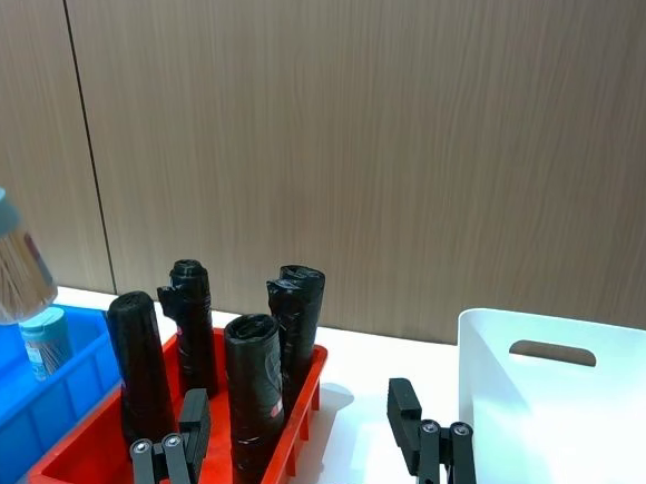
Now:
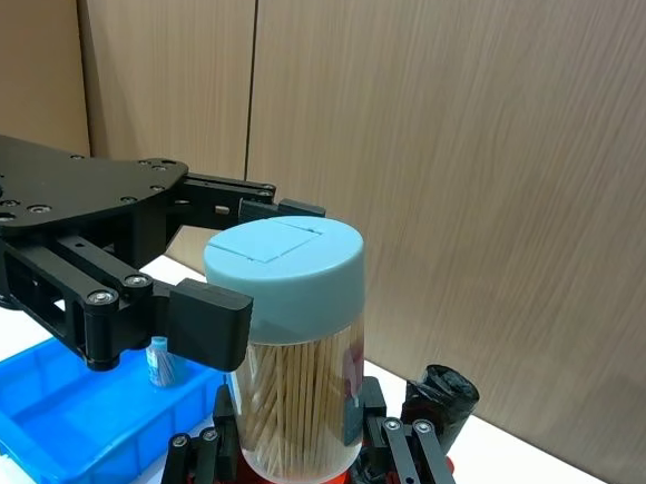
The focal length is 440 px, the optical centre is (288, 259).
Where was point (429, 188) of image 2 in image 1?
[258, 143]
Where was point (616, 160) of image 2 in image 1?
[382, 86]
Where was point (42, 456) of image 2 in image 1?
out of view
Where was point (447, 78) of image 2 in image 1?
[247, 48]
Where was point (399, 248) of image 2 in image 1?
[248, 203]
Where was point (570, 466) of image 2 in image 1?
[426, 342]
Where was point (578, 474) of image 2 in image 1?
[432, 345]
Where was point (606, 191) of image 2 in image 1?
[383, 111]
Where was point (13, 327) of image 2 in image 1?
out of view
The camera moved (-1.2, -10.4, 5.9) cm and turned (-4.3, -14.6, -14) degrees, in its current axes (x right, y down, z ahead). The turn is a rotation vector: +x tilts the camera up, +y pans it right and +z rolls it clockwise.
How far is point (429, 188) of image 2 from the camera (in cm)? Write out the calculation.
Same point in image 1: (258, 143)
Lens distortion: small
Corrected for the turn = (258, 143) rotated by (4.3, 14.6, 14) degrees = (406, 114)
Disparity in y = 114 - 188 = -74 px
Pixels from centre = 114 - 259 = -145 px
Depth = (focal length * move down - pixels from centre * move ahead) / disparity = (440 * (-10.4) - (-145) * 5.9) / (-74) = (-4576 - (-855.5)) / (-74) = -3720.5 / (-74) = 50.3 cm
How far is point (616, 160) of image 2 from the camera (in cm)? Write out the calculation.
Same point in image 1: (382, 86)
Lens distortion: small
Corrected for the turn = (382, 86) rotated by (4.3, 14.6, 14) degrees = (565, 72)
Disparity in y = 72 - 160 = -88 px
Pixels from centre = 72 - 259 = -187 px
Depth = (focal length * move down - pixels from centre * move ahead) / disparity = (440 * (-10.4) - (-187) * 5.9) / (-88) = (-4576 - (-1103.3)) / (-88) = -3472.7 / (-88) = 39.5 cm
